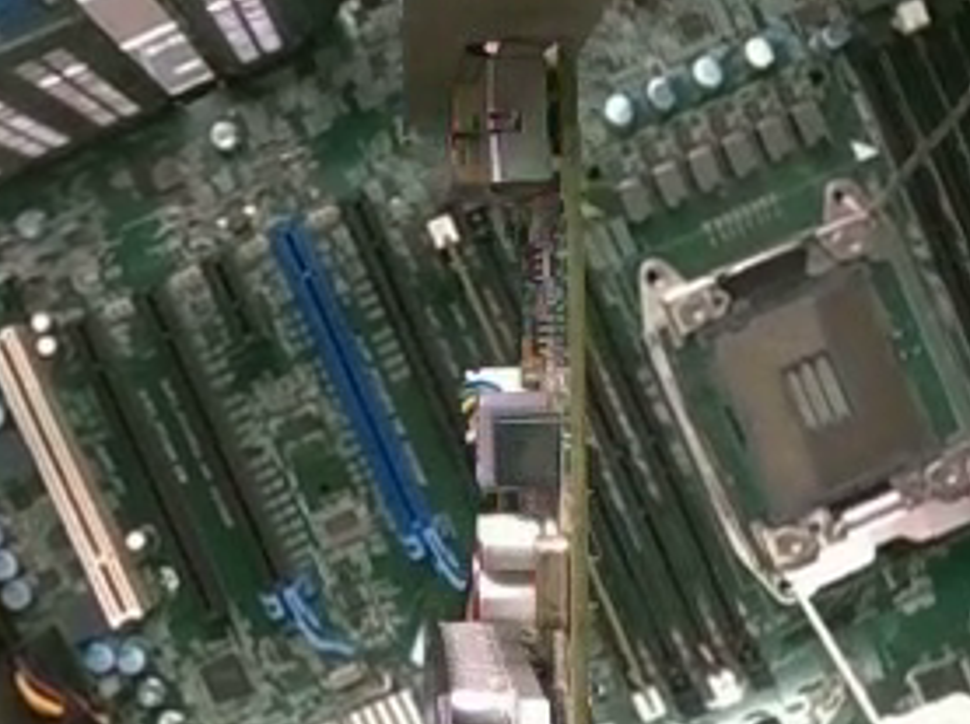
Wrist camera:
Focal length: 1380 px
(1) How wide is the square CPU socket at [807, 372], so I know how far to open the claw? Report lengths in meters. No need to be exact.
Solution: 0.05m
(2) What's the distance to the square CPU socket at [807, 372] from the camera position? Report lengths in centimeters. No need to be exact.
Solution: 38cm
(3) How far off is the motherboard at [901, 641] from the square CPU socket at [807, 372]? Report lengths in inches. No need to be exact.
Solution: 3in
